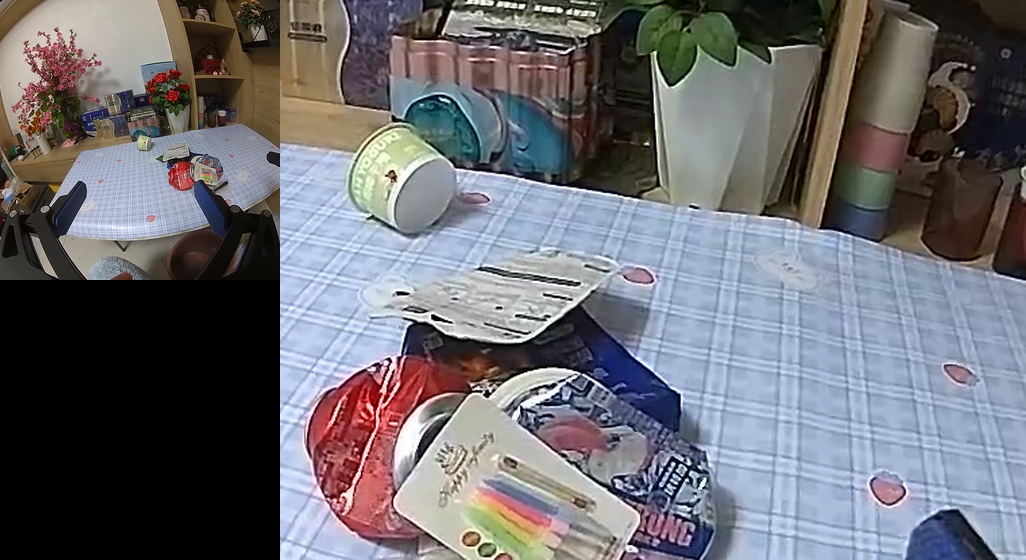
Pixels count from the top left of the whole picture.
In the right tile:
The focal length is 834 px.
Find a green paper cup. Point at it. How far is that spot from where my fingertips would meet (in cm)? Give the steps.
Where the fingertips would meet: pixel (583, 523), depth ≈ 12.9 cm
Green paper cup: pixel (403, 176), depth ≈ 65.8 cm
Ahead = object depth - fingertip depth = 65.8 - 12.9 = 52.9 cm
Right of the fingertips ≈ -14.1 cm
Down from the fingertips ≈ -13.2 cm
Total distance = √(ahead² + right² + down²) = √(52.9² + (-14.1)² + (-13.2)²) = 56.3 cm
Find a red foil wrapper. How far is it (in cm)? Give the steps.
Pixel: (366, 450)
Edge pixels: (347, 526), (402, 357)
Size in pixels = √((402 - 347)² + (526 - 357)²) = 178 px
True size ≈ 9.7 cm
Distance = focal length × true size / size in pixels = 834 × 9.7 / 178 = 45.4 cm
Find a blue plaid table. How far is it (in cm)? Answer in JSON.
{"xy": [980, 295], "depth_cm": 70.1}
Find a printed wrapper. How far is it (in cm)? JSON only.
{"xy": [656, 476], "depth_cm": 42.1}
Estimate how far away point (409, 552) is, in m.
0.42
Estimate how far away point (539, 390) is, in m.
0.41
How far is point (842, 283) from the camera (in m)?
0.69
